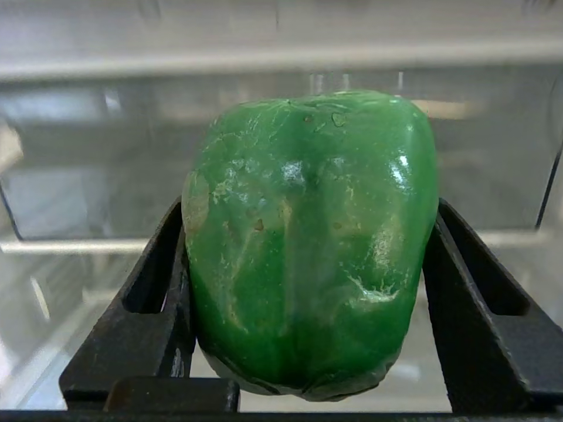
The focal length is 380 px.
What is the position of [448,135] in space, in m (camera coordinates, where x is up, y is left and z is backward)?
(0.050, -0.112, -0.255)

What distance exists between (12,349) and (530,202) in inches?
17.38

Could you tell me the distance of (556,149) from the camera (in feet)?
0.82

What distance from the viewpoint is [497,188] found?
270 mm

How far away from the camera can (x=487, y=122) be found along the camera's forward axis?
24.8 centimetres

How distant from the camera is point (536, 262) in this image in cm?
27.6

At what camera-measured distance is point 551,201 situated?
261 mm

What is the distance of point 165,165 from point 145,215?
4.7 cm

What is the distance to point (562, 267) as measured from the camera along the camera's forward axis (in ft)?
0.87

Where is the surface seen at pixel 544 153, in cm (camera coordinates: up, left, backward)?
(3.8, -17.4, -25.3)

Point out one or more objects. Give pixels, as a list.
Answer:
- green pepper (306, 245)

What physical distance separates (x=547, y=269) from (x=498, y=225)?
4.5cm

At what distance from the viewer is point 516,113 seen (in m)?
0.24

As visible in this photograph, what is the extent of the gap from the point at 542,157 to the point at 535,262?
0.253 feet

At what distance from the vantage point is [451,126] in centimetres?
25.1
